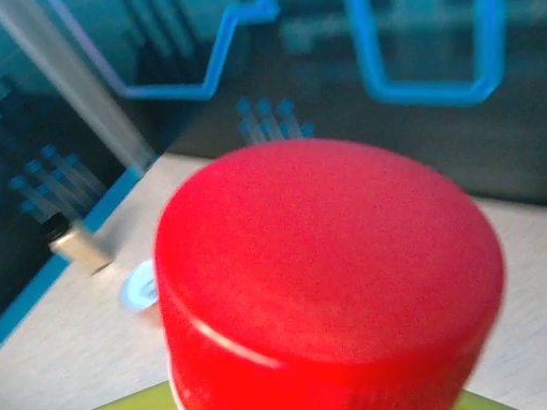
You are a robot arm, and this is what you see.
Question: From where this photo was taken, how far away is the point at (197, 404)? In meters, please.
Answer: ~0.049 m.

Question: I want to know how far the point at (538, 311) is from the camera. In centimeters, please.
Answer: ~39.4 cm.

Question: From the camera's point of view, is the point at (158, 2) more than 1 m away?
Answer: No.

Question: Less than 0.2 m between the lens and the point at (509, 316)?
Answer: No.

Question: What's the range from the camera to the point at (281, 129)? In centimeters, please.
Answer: ~60.2 cm.

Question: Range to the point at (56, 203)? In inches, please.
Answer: ~30.4 in.

